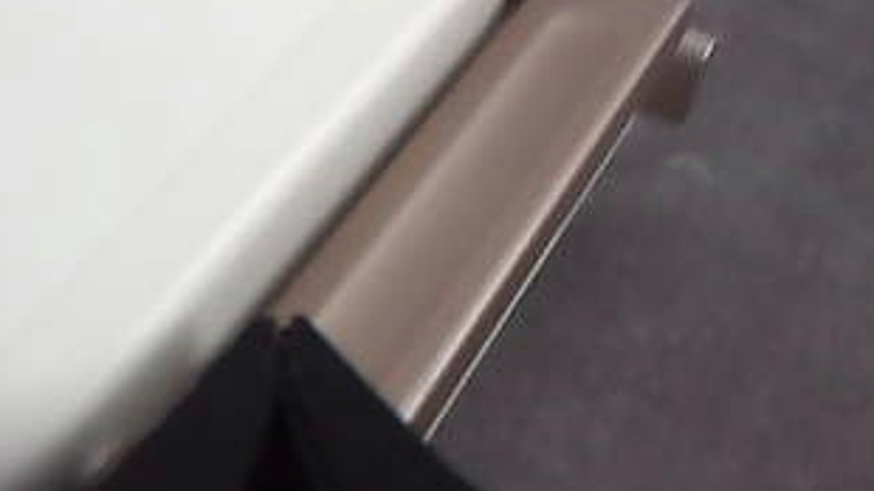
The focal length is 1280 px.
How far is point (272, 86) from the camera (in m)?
0.17
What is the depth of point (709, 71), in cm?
48.5
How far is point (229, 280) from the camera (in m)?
0.16
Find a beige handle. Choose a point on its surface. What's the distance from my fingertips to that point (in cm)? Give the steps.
Where the fingertips would meet: pixel (288, 410), depth: about 12.3 cm
Beige handle: pixel (489, 190), depth: about 18.0 cm
Ahead = object depth - fingertip depth = 18.0 - 12.3 = 5.7 cm
Right of the fingertips: about 2.9 cm
Down from the fingertips: about -1.7 cm
Distance = sqrt(ahead^2 + right^2 + down^2) = sqrt(5.7^2 + 2.9^2 + (-1.7)^2) = 6.6 cm
